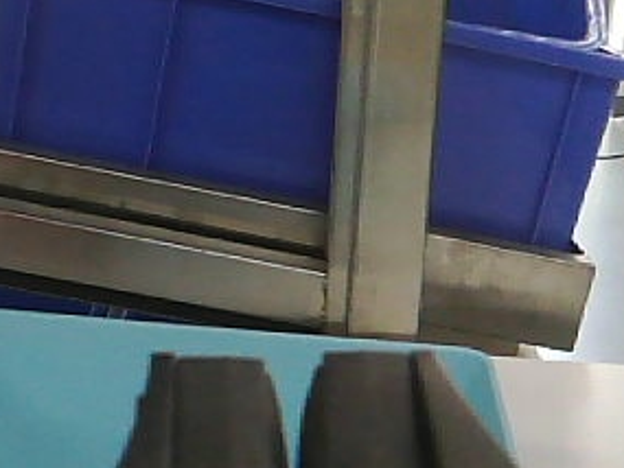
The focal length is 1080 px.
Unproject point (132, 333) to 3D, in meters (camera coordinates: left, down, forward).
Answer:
(0.084, 0.046, 0.510)

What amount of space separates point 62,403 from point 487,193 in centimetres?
40.9

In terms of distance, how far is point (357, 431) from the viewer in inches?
3.95

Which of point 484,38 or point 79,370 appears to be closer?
point 79,370

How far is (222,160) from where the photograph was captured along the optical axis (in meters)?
0.811

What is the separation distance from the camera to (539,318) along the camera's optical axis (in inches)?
32.01

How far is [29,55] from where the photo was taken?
0.794 metres

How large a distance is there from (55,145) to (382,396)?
2.419 ft

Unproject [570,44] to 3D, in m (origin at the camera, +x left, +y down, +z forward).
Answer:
(-0.190, -0.139, 0.789)

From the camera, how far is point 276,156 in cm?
81.0

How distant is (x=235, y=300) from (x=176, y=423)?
2.180 ft

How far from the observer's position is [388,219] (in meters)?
0.740

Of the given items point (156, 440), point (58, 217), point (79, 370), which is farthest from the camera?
point (58, 217)

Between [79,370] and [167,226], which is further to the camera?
[167,226]

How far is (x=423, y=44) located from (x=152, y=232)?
23.2 centimetres

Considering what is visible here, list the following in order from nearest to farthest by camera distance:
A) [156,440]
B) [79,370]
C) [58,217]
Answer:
[156,440] < [79,370] < [58,217]

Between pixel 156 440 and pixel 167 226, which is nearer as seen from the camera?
pixel 156 440

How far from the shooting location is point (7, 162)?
2.551ft

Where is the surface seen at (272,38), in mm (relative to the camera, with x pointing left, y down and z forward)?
(29, -144, 785)

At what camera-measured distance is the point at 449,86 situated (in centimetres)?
79.1

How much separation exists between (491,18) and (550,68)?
3.64 inches

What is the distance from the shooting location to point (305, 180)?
813 mm

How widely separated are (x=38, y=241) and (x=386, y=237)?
0.789 ft
